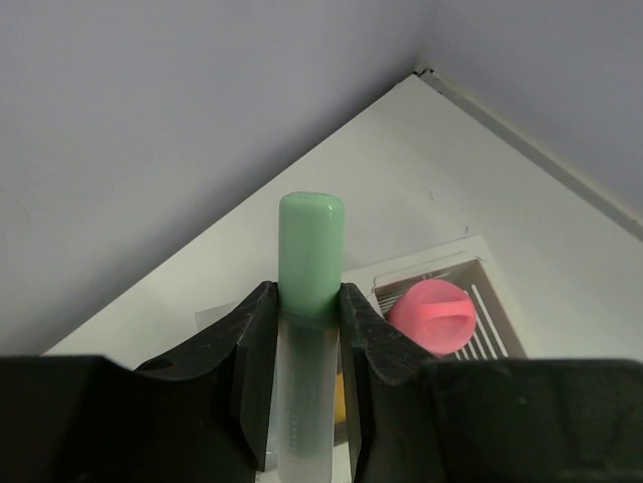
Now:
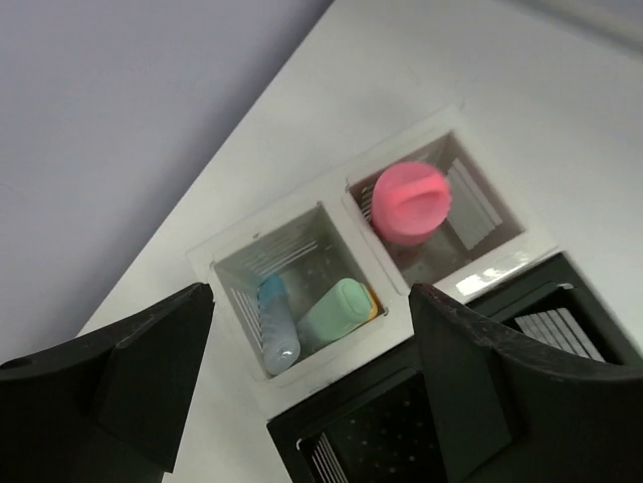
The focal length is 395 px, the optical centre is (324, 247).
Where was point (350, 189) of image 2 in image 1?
[375, 290]
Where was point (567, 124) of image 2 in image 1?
[557, 269]
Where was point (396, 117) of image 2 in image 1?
[407, 223]
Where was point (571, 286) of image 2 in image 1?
hidden
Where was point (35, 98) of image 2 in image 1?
[86, 123]
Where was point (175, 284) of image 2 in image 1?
[151, 335]
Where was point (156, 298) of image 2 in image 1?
[126, 346]
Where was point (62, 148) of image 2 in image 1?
[90, 174]
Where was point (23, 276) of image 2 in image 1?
out of view
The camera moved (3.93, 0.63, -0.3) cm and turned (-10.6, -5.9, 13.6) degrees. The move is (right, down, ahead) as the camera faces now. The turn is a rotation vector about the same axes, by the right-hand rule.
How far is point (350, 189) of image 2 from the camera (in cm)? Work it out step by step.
Same point in image 1: (375, 290)
Lens distortion: small
Corrected for the turn = (375, 290) rotated by (10.6, 5.9, -13.6) degrees = (417, 199)
Shift in x = 417 - 350 = 67 px
Pixels from centre = 417 - 324 = 93 px
Depth = (focal length * move right - pixels from centre * move ahead) / shift = (395 * 3.93 - 93 * (-0.3)) / 67 = (1552.35 - (-27.9)) / 67 = 1580.25 / 67 = 23.6 cm
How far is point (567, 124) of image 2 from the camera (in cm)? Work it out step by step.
Same point in image 1: (557, 269)
Lens distortion: small
Corrected for the turn = (557, 269) rotated by (10.6, 5.9, -13.6) degrees = (610, 129)
Shift in x = 610 - 567 = 43 px
Pixels from centre = 610 - 324 = 286 px
Depth = (focal length * move right - pixels from centre * move ahead) / shift = (395 * 3.93 - 286 * (-0.3)) / 43 = (1552.35 - (-85.8)) / 43 = 1638.15 / 43 = 38.1 cm
